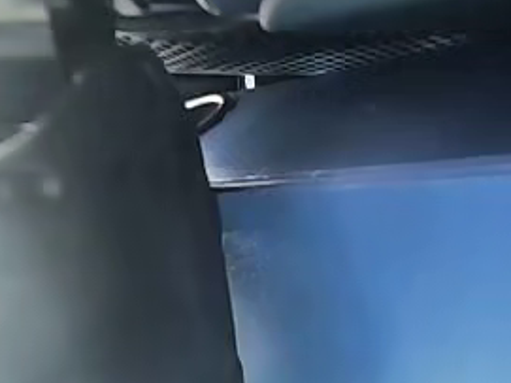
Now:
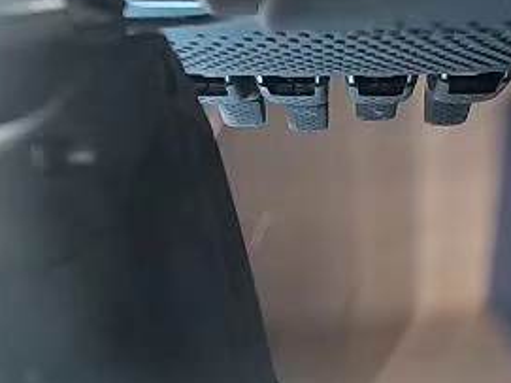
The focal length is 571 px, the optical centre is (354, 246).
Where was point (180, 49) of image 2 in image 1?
on the gripper
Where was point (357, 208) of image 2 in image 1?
out of view
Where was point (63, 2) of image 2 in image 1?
moved
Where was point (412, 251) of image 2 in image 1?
out of view
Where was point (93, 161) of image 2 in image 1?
on the gripper
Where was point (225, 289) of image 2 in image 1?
on the gripper
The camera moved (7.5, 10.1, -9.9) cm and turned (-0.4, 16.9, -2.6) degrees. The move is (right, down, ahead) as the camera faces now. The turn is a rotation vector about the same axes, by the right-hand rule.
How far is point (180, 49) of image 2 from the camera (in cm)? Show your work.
Match in image 1: it moves with the camera, so can't triangulate
Depth ≈ 6.8 cm
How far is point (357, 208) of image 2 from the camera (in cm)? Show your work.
Match in image 1: out of view, so can't triangulate
Depth ≈ 67.7 cm
